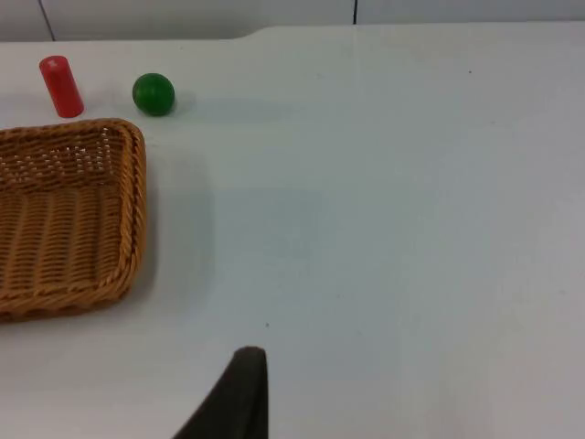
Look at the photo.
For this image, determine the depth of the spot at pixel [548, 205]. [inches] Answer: 20.4 in
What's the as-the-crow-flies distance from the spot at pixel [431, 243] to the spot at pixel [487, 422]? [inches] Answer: 6.3 in
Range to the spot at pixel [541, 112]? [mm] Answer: 607 mm
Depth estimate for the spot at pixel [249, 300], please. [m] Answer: 0.457 m
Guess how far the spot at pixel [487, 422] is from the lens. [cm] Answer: 38.8 cm
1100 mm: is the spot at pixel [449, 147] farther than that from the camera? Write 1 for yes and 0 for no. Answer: 0
